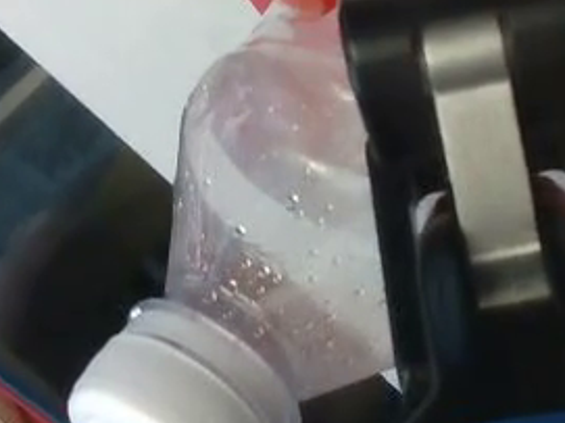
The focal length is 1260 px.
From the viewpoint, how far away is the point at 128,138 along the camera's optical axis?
26.10 inches

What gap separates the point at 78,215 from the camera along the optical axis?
1695 mm

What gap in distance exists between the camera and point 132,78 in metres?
0.620

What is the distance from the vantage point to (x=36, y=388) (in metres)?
1.212

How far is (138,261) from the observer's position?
1745 millimetres

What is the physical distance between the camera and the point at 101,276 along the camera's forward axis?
1.699m

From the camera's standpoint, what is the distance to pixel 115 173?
5.713ft

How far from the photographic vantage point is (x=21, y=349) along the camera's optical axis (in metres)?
1.597

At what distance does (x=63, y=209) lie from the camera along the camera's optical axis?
1.705 metres

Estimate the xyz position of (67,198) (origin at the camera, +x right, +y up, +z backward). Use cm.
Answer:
(-29.0, 1.7, -172.6)
